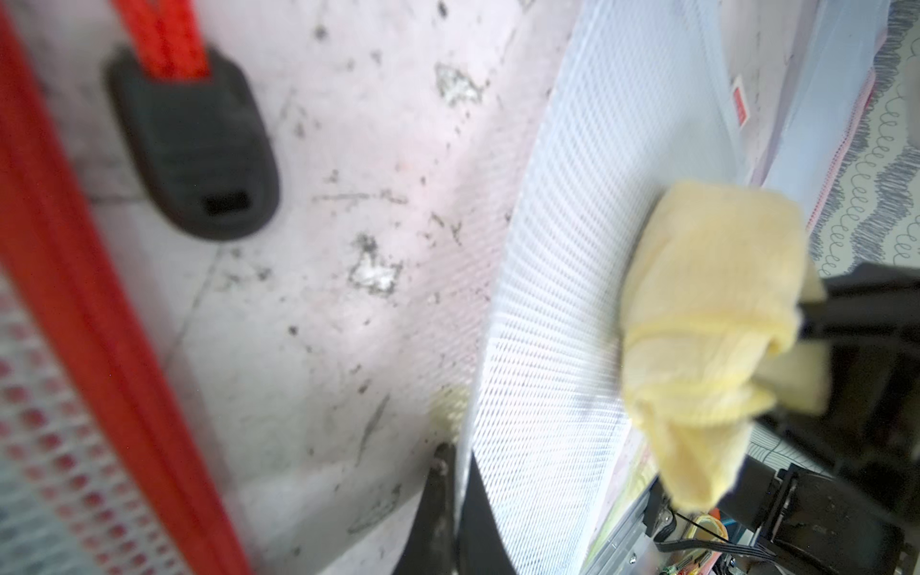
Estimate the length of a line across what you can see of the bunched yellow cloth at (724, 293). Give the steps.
Real span ≈ 11.0 cm
Edges: (724, 184), (724, 494)
Span in the image = 494 − 184 = 310 px
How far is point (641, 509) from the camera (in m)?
0.30
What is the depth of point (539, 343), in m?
0.10
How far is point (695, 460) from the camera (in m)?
0.12
